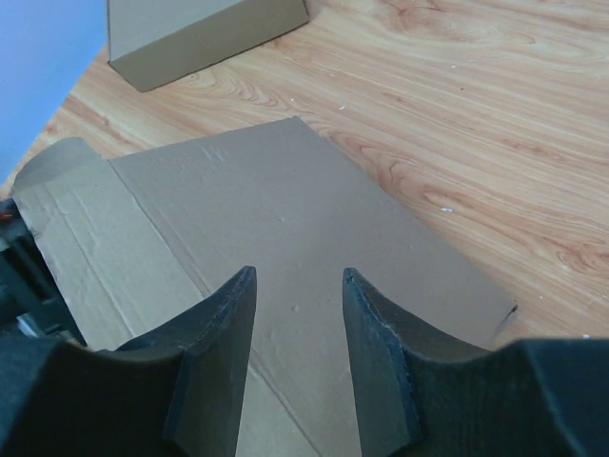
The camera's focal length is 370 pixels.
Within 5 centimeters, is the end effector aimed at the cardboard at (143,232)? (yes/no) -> no
